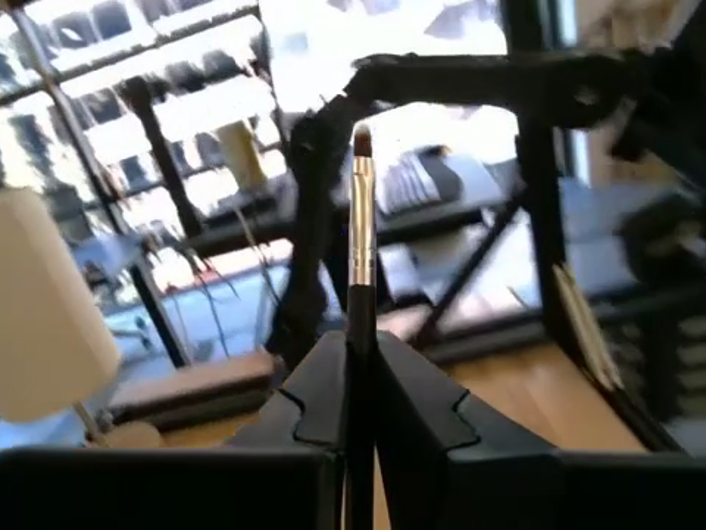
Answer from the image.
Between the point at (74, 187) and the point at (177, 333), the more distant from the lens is the point at (74, 187).
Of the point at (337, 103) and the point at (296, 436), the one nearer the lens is the point at (296, 436).
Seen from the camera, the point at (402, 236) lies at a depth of 3.4 feet.
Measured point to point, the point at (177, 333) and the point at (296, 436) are 8.2 feet apart.
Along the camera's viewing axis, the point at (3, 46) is 9.2 feet out.
